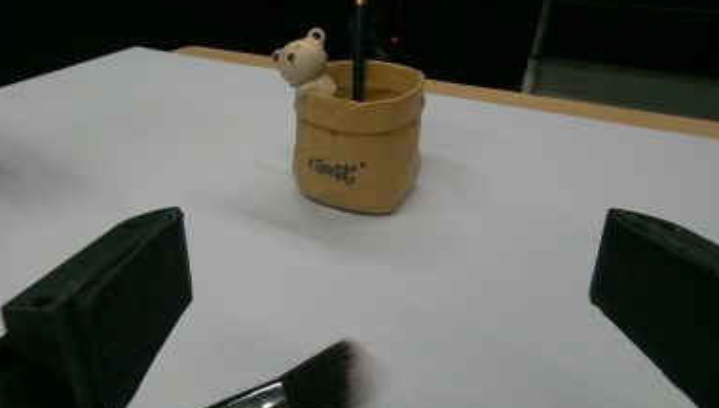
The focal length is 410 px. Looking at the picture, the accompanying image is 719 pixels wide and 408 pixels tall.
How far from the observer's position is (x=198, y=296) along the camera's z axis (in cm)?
21.1

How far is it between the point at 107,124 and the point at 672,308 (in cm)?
45.2

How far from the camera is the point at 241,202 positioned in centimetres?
28.0

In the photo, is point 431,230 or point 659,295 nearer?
point 659,295

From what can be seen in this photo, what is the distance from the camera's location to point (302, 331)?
0.192 m

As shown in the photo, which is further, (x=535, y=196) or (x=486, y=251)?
(x=535, y=196)

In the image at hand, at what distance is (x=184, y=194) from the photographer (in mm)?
290

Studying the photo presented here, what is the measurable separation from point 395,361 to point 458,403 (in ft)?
0.099

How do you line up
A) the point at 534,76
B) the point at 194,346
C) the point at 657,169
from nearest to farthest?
the point at 194,346 → the point at 657,169 → the point at 534,76

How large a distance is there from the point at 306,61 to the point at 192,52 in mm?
539

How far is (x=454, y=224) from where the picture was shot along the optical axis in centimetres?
25.3

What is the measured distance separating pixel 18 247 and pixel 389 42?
199.5cm

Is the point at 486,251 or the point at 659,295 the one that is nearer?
the point at 659,295

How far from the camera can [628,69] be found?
1.433 metres

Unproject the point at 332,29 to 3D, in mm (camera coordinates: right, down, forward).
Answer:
(-102, -671, 1579)

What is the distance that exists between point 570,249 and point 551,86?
155.6 cm

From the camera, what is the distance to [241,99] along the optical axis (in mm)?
436

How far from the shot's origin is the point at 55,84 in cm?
49.3

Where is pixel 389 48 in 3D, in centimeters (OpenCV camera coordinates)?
(14.8, -76.4, 202.5)

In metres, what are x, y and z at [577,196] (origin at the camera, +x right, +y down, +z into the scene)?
(0.144, -0.005, 0.274)

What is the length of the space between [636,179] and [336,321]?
0.235 m

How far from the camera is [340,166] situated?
242mm

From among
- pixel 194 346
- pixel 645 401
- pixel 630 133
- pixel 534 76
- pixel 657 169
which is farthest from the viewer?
pixel 534 76
